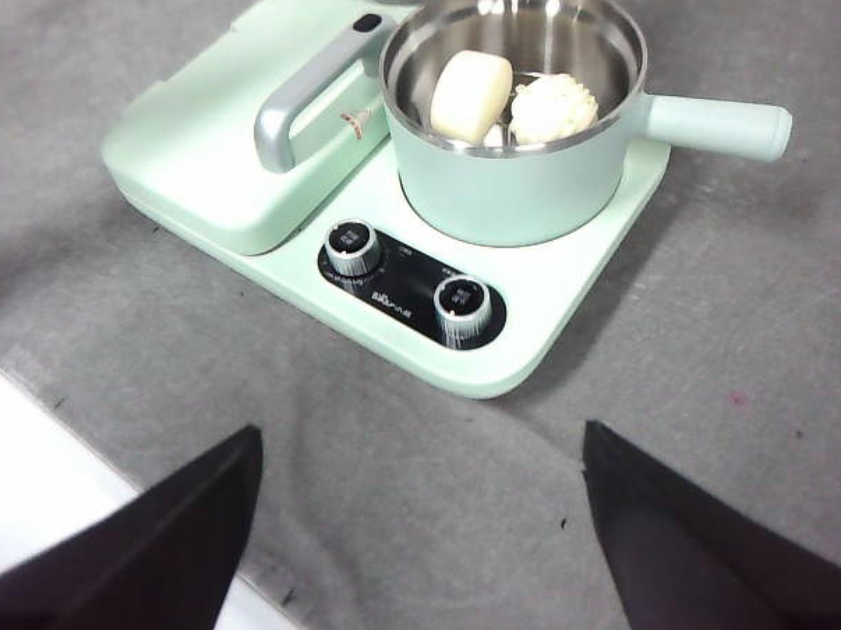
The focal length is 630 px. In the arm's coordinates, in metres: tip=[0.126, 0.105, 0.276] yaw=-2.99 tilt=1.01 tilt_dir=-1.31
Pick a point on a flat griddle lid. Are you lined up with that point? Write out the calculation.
Flat griddle lid: pixel (215, 144)
Going straight down, the gripper lands: below the image
Offset right in the image ~ -0.171 m
Offset up in the image ~ 0.292 m
Image right, in the arm's axes = (cos(yaw), sin(yaw)) = (cos(-2.99), sin(-2.99)) = (-0.989, -0.151)
Image up, in the arm's axes = (-sin(yaw), cos(yaw)) = (0.151, -0.989)
Move = offset right * image right + offset up * image up = -0.171 * (-0.989, -0.151) + 0.292 * (0.151, -0.989) = (0.213, -0.263) m
New position = tip + move = (0.126, 0.105) + (0.213, -0.263) = (0.339, -0.158) m
Length of the move = sqrt(0.213**2 + (-0.263)**2) = 0.338 m
Lined up (within 0.02 m)? 0.338 >= 0.02, so no
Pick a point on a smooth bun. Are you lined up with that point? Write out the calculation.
Smooth bun: pixel (467, 96)
Going straight down, the gripper lands: below the image
Offset right in the image ~ 0.006 m
Offset up in the image ~ 0.279 m
Image right, in the arm's axes = (cos(yaw), sin(yaw)) = (cos(-2.99), sin(-2.99)) = (-0.989, -0.151)
Image up, in the arm's axes = (-sin(yaw), cos(yaw)) = (0.151, -0.989)
Move = offset right * image right + offset up * image up = 0.006 * (-0.989, -0.151) + 0.279 * (0.151, -0.989) = (0.036, -0.277) m
New position = tip + move = (0.126, 0.105) + (0.036, -0.277) = (0.162, -0.172) m
Length of the move = sqrt(0.036**2 + (-0.277)**2) = 0.279 m
Lined up (within 0.02 m)? 0.279 >= 0.02, so no
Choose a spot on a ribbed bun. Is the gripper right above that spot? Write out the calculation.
Ribbed bun: pixel (555, 108)
Going straight down, the gripper lands: below the image
Offset right in the image ~ 0.057 m
Offset up in the image ~ 0.258 m
Image right, in the arm's axes = (cos(yaw), sin(yaw)) = (cos(-2.99), sin(-2.99)) = (-0.989, -0.151)
Image up, in the arm's axes = (-sin(yaw), cos(yaw)) = (0.151, -0.989)
Move = offset right * image right + offset up * image up = 0.057 * (-0.989, -0.151) + 0.258 * (0.151, -0.989) = (-0.017, -0.264) m
New position = tip + move = (0.126, 0.105) + (-0.017, -0.264) = (0.109, -0.159) m
Length of the move = sqrt((-0.017)**2 + (-0.264)**2) = 0.265 m
Lined up (within 0.02 m)? 0.265 >= 0.02, so no
